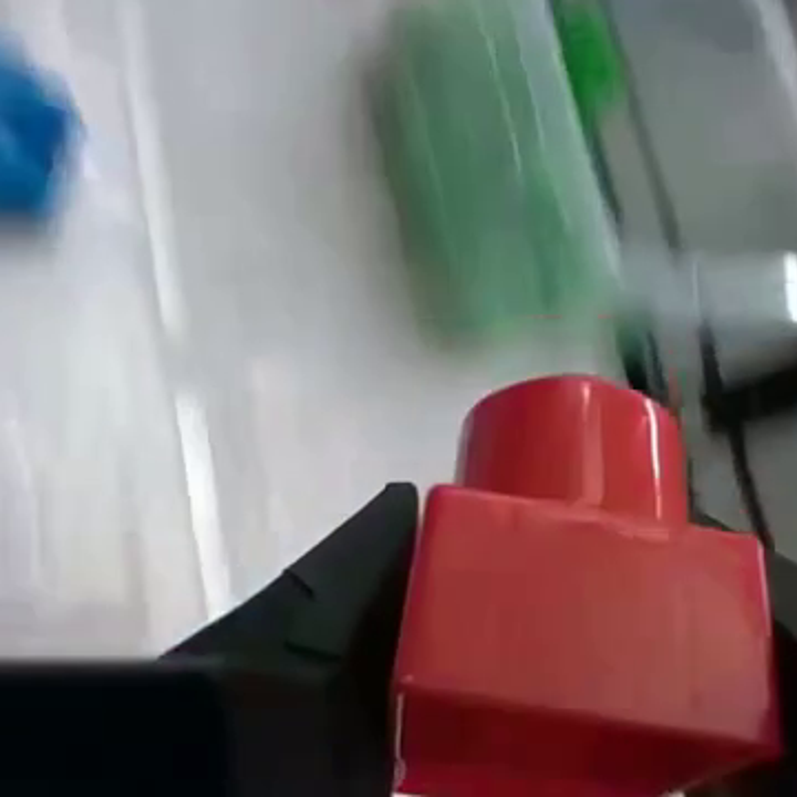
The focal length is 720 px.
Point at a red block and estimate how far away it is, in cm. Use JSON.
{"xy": [585, 685], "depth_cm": 6.1}
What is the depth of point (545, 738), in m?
0.064
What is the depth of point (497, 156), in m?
0.339
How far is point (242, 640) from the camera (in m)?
0.060
